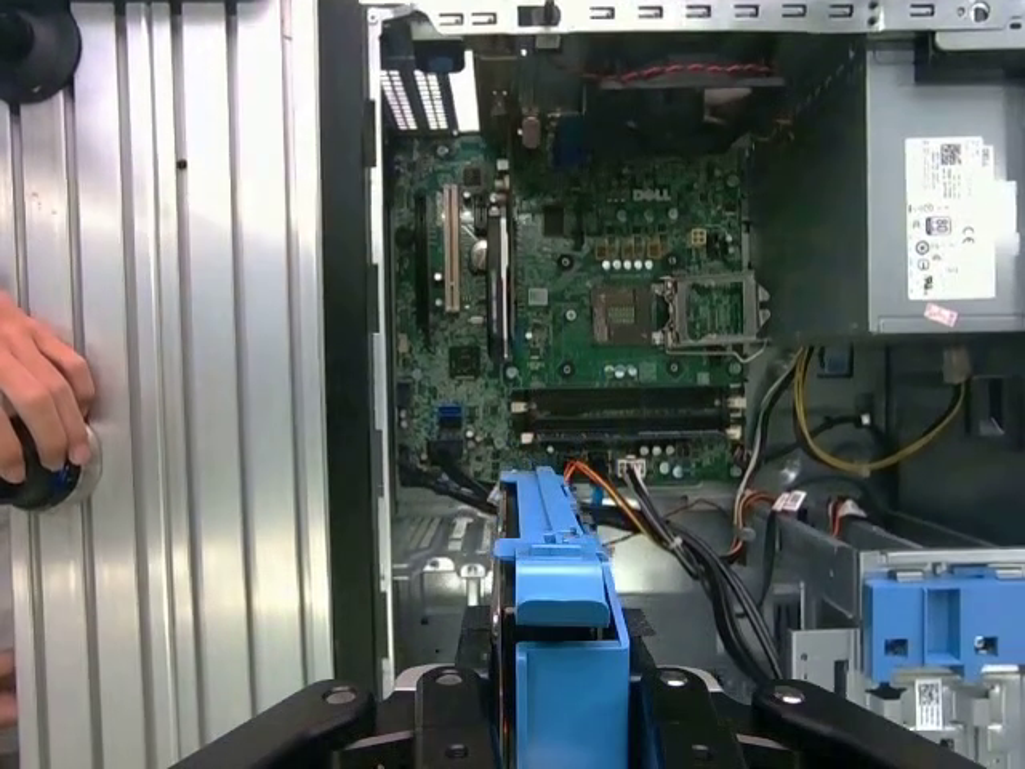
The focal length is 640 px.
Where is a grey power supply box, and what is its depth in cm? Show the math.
Position in the image: (888, 196)
Endpoints: (888, 42), (888, 334)
Size in pixels = 334 - 42 = 292 px
Physical size ≈ 14.0 cm
Distance from the camera = focal length × physical size / size in pixels = 640 × 14.0 / 292 = 30.7 cm
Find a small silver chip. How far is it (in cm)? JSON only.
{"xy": [535, 295], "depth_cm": 44.4}
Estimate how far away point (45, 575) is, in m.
0.462
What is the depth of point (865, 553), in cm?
30.4
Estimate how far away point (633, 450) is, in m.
0.438
